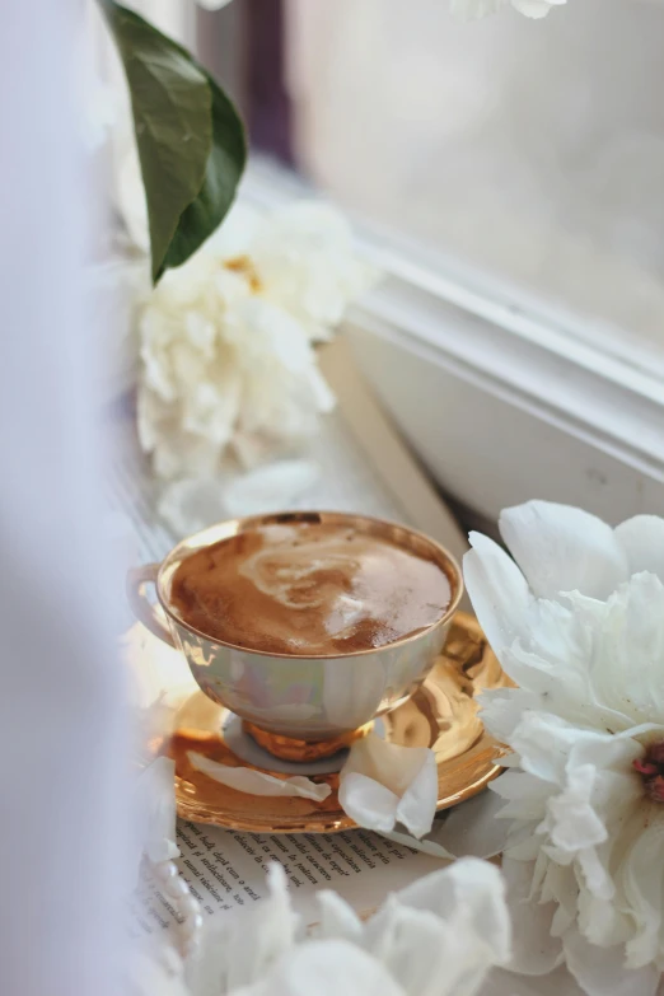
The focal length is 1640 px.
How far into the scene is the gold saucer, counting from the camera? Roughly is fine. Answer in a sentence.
In this image, the depth of the gold saucer is roughly 58 cm.
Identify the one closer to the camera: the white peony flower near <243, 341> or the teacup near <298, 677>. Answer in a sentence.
Of the white peony flower near <243, 341> and the teacup near <298, 677>, the one in front from the camera's view is the teacup.
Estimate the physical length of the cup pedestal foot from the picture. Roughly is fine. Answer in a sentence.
Judging from the image, the cup pedestal foot is about 4 cm long.
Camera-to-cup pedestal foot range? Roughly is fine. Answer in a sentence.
In camera coordinates, the cup pedestal foot has a depth of 56 cm.
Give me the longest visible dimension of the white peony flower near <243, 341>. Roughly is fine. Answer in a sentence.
In real life, the white peony flower near <243, 341> is about 14 cm long.
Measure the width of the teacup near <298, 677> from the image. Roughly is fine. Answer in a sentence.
To fit around the teacup near <298, 677>, the fingers should spread 10 cm.
